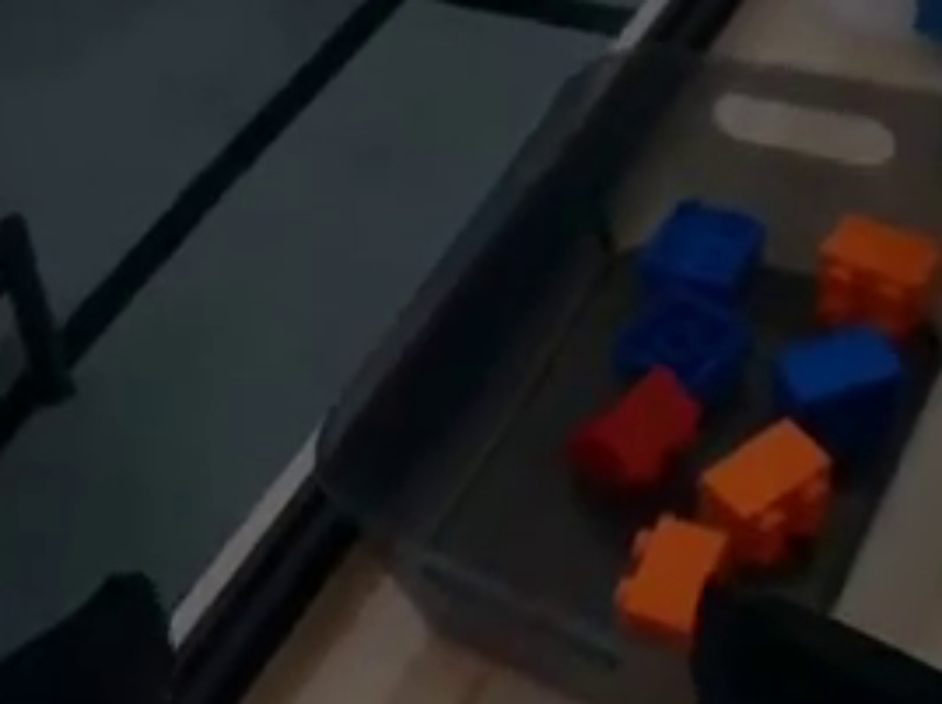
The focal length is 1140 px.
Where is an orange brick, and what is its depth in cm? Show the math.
Pixel: (765, 488)
Edge pixels: (723, 528), (825, 454)
Apparent size = sqrt((825 - 723)^2 + (528 - 454)^2) = 126 px
Actual size ≈ 3.6 cm
Distance = focal length * actual size / apparent size = 1140 * 3.6 / 126 = 32.6 cm
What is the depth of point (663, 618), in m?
0.31
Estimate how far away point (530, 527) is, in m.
0.37
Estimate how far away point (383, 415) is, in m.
0.34
